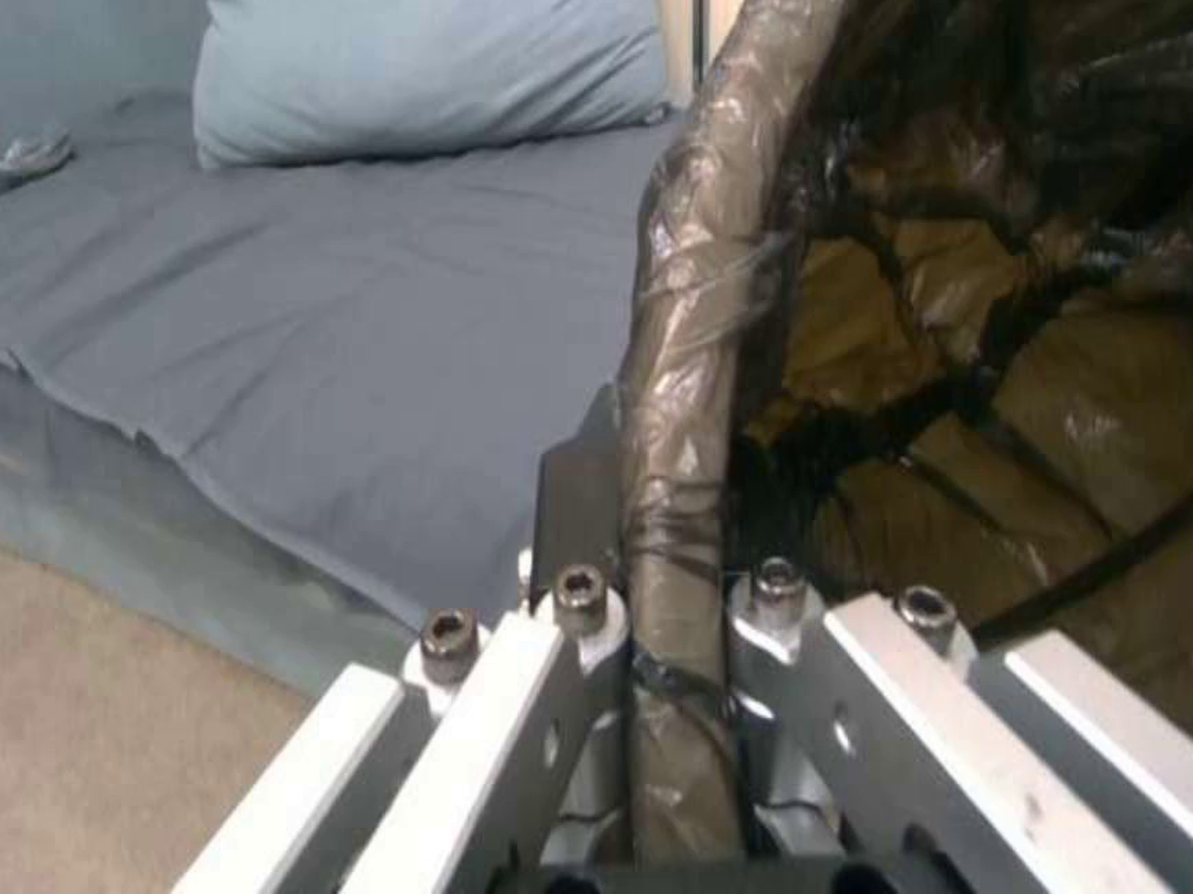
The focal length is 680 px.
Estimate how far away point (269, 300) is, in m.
0.60
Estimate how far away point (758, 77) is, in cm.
11.7
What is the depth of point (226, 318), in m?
0.58
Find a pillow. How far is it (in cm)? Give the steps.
Position in the image: (379, 29)
Opposite edges: (206, 35), (658, 27)
Span in pixels = √((658 − 206)² + (35 − 27)²) = 452 px
Actual span ≈ 60.3 cm
Depth = focal length × actual span ÷ span in pixels = 680 × 60.3 ÷ 452 = 90.7 cm
